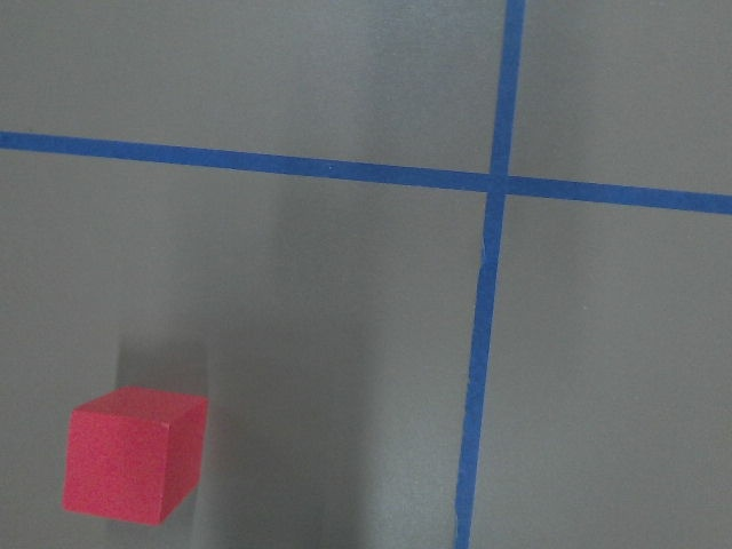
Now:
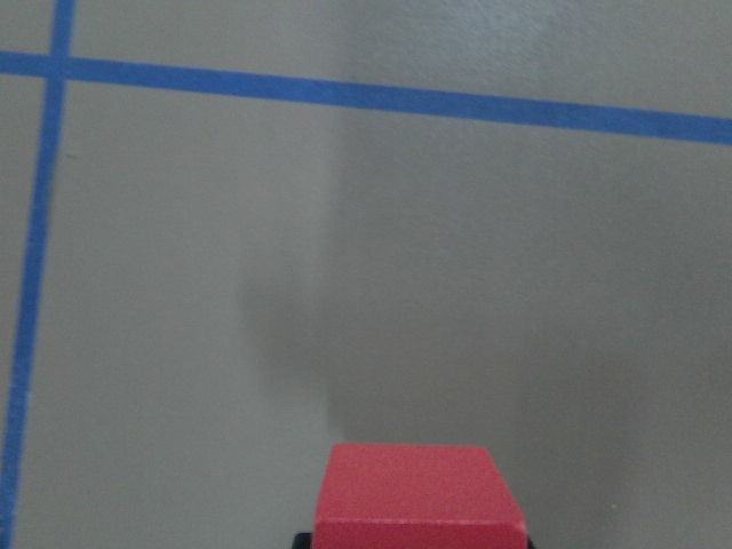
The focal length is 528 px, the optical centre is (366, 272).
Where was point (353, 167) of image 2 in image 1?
out of view
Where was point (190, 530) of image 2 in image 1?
out of view
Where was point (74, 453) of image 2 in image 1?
out of view
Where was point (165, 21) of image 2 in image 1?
out of view
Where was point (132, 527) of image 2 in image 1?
out of view
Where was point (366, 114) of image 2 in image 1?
out of view
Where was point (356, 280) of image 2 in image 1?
out of view
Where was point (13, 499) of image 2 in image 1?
out of view
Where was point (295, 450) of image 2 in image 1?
out of view
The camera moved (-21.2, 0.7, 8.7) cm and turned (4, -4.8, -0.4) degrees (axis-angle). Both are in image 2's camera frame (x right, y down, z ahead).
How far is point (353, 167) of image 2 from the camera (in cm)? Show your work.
Match in image 1: out of view, so can't triangulate
Depth ≈ 24.3 cm
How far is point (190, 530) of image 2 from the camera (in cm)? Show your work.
Match in image 1: out of view, so can't triangulate
Depth ≈ 24.6 cm
